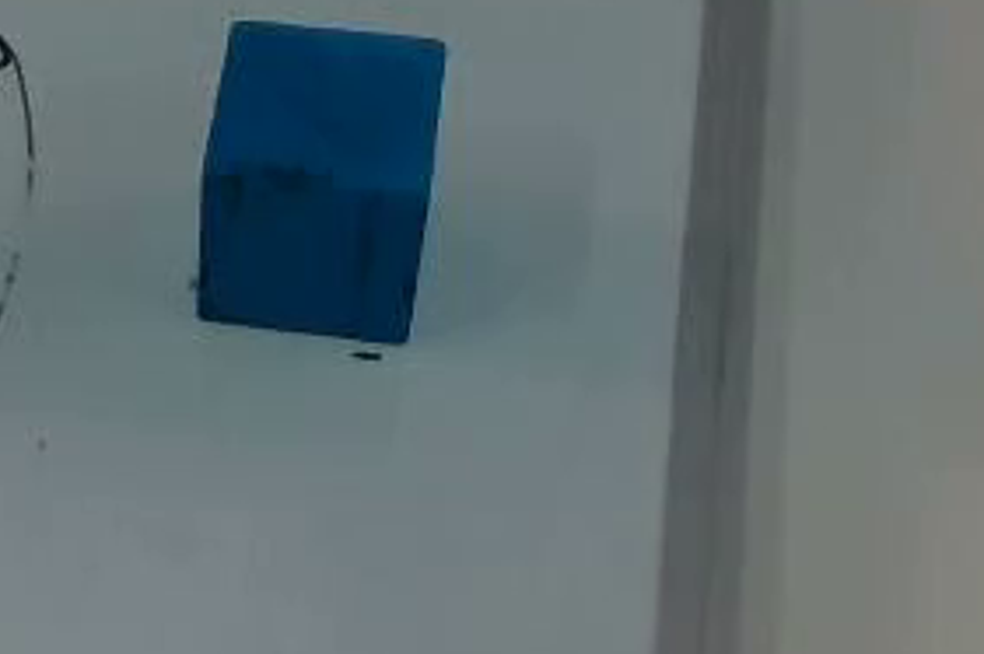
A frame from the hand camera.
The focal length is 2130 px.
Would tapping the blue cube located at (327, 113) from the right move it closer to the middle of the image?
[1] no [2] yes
1
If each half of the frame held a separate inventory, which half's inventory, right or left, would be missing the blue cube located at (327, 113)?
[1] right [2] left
1
